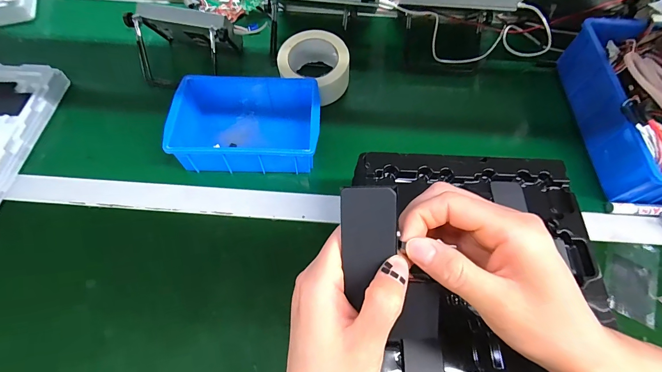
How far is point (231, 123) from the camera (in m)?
0.446
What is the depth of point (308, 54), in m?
0.499
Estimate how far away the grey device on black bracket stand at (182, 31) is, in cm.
54.5
